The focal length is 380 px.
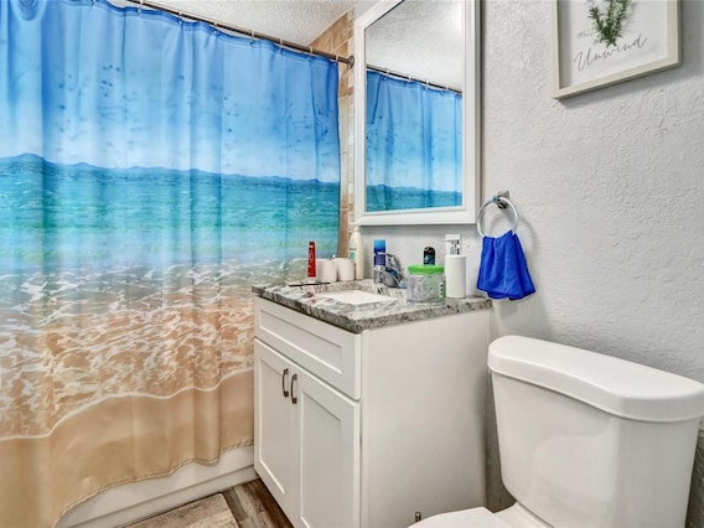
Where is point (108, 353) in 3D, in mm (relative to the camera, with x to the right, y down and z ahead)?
(-906, 334, 1401)

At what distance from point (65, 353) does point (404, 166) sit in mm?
1448

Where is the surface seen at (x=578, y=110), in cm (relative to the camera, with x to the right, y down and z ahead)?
(60, -40, 102)

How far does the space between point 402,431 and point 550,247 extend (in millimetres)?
663

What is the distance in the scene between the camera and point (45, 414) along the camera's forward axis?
126 cm

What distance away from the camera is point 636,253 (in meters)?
0.93

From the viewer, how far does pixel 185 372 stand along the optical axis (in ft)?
5.07

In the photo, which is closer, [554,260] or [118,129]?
[554,260]

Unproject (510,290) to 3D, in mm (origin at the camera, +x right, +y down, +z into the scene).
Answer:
(451, 76, 1099)

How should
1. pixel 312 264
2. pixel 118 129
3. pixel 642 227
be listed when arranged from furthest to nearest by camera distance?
pixel 312 264 > pixel 118 129 > pixel 642 227

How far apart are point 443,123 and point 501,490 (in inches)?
48.9

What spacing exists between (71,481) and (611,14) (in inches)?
85.9

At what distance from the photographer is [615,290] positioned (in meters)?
0.97

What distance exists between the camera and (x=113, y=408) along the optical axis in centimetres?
142

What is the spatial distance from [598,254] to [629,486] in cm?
53

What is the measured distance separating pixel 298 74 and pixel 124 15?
2.27 feet

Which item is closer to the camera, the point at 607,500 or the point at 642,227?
the point at 607,500

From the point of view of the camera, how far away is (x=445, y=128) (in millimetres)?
1369

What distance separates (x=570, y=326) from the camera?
106 centimetres

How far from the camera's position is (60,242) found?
1297mm

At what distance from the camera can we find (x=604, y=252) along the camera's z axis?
38.7 inches

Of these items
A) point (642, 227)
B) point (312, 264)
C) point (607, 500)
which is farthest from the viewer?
point (312, 264)
